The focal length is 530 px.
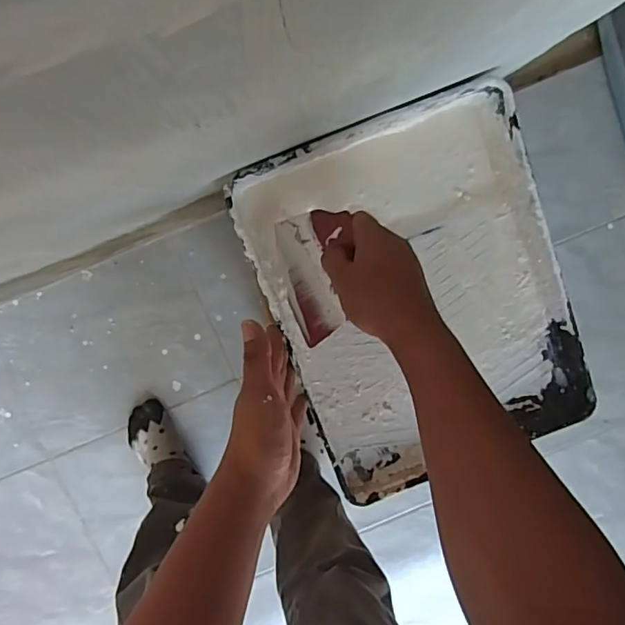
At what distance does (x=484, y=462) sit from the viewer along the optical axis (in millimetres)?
350

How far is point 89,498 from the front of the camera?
104.5 cm

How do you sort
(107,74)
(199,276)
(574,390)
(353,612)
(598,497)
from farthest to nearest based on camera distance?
(598,497) > (199,276) > (353,612) > (574,390) > (107,74)

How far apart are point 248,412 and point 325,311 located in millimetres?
148

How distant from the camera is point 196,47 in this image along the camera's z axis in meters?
0.149

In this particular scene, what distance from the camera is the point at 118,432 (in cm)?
102.5

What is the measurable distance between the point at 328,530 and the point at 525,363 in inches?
17.90

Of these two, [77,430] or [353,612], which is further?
[77,430]

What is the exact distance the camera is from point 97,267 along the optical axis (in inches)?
38.27

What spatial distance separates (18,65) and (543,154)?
1063 mm

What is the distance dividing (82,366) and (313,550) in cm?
54.5

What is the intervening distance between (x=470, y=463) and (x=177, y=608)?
20.7 cm

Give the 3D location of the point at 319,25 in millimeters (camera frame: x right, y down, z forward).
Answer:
(2, -96, 174)

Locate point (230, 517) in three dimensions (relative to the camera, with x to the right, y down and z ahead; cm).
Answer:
(-5.5, 13.9, 36.1)

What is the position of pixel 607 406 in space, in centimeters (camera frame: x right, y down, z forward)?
(59.1, 18.8, 106.2)

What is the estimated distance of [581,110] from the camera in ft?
3.159

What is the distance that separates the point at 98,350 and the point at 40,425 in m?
0.190

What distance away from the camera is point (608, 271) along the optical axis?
1.004 metres

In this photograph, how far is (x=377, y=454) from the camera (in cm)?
56.1

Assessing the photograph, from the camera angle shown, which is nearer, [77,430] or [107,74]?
[107,74]

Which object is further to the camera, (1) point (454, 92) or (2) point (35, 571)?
(2) point (35, 571)

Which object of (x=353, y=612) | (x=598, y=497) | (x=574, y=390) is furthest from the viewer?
(x=598, y=497)

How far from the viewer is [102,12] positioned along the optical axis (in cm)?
11.0
